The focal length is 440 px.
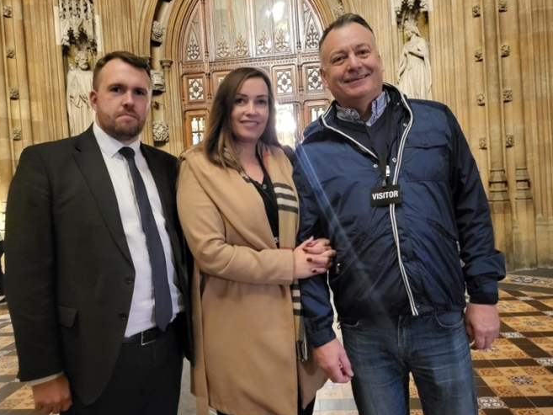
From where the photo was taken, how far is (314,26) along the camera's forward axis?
838 centimetres

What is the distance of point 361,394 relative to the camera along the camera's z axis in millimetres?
1364

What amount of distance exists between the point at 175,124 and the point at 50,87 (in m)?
2.21

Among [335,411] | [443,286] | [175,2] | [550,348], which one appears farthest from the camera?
[175,2]

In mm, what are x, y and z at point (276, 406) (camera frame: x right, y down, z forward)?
(0, 611, 1358)

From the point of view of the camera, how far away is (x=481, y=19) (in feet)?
20.6

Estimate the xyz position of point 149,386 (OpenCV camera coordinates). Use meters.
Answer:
(-0.42, 0.59, 1.43)

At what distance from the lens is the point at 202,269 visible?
1.38 metres

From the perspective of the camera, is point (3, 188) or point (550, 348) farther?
point (3, 188)

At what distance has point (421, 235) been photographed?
1.24 metres

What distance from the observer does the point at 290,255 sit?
4.37 feet

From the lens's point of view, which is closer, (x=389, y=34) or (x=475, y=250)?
(x=475, y=250)

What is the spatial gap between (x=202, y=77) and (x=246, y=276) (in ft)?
25.8

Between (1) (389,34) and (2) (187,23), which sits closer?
(1) (389,34)

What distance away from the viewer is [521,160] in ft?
20.4

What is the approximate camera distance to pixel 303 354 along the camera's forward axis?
1403mm

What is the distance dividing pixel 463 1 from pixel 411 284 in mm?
6451

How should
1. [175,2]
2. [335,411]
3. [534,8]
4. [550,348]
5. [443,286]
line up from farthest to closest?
1. [175,2]
2. [534,8]
3. [550,348]
4. [335,411]
5. [443,286]

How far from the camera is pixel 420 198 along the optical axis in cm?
126

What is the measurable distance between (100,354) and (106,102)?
797mm

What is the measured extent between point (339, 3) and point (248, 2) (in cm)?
173

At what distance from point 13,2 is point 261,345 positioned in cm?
777

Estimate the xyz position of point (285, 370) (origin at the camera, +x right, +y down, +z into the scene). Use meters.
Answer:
(0.03, 0.51, 1.37)
